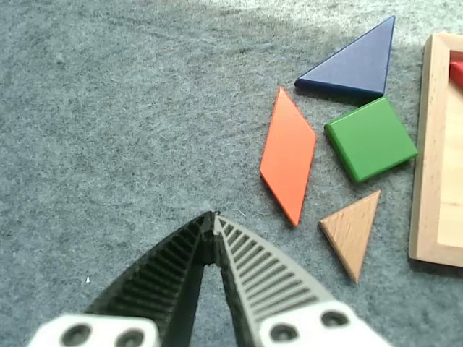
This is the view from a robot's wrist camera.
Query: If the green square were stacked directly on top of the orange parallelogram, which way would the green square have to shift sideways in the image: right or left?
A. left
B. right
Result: A.
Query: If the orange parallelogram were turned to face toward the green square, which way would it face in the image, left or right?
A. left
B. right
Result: B.
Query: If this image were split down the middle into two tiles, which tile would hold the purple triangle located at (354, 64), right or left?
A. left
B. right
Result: B.
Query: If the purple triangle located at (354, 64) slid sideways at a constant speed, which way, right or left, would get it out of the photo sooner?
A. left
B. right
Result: B.
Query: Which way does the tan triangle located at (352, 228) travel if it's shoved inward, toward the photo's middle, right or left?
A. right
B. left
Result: B.
